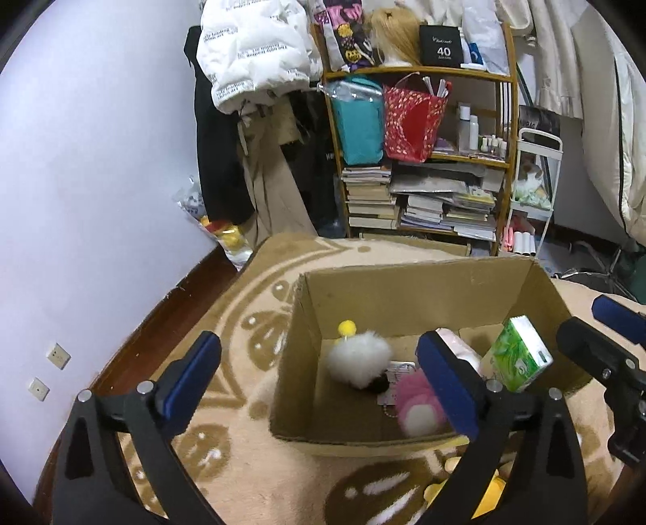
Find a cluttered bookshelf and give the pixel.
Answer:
[424, 162]

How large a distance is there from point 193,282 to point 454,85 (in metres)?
1.466

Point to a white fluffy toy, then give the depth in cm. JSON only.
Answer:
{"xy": [357, 362], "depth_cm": 21.0}

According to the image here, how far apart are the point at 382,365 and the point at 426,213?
869mm

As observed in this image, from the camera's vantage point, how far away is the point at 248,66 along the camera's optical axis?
18.75 inches

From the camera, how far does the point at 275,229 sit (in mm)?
1084

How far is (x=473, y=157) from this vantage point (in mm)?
712

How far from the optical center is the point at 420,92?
1.927 feet

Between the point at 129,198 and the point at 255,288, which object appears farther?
the point at 129,198

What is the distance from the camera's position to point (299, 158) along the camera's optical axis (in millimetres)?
996

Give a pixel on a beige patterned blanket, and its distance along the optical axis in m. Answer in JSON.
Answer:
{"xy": [250, 331], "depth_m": 0.340}

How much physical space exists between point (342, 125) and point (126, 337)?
1228mm

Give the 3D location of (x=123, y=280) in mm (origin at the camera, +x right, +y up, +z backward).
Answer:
(-799, -67, -781)

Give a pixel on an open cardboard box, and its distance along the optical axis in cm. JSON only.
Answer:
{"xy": [404, 291], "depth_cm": 22.8}

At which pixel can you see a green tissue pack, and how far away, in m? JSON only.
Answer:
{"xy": [519, 355], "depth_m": 0.137}

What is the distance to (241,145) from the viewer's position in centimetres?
80.4

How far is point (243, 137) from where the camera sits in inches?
31.03

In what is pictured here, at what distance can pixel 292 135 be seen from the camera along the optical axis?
893 mm

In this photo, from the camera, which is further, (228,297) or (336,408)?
(228,297)

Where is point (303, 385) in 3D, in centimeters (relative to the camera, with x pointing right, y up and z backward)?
(-1.4, -10.2, -19.3)

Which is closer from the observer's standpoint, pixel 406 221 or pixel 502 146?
pixel 502 146

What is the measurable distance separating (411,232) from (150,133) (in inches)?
46.85

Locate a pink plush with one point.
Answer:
[416, 408]
